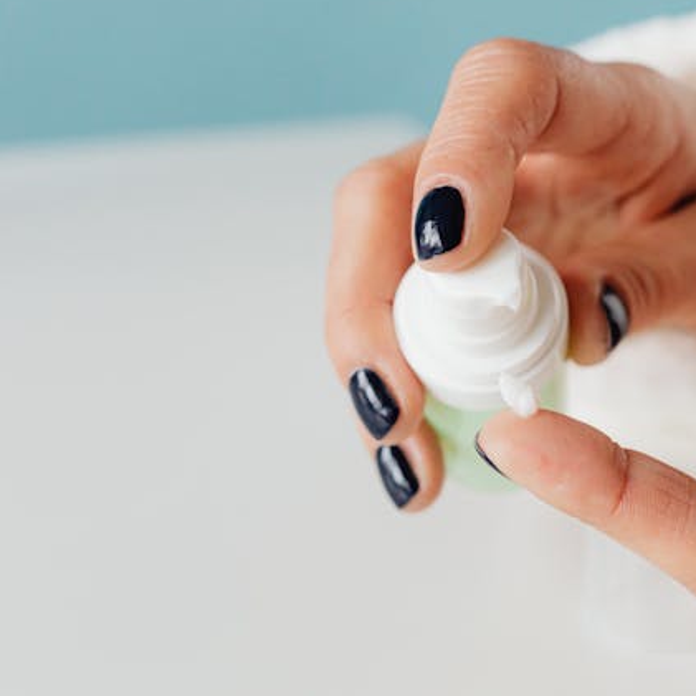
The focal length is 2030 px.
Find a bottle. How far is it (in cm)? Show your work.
Location: (485, 348)
Edge pixels: (462, 480), (505, 232)
Apparent span = sqrt((505 - 462)^2 + (480 - 232)^2) = 252 px
Actual span ≈ 5.2 cm
Depth = focal length * actual span / apparent span = 2030 * 5.2 / 252 = 41.9 cm
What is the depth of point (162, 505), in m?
0.520
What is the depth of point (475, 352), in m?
0.417
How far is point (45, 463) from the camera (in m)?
0.548
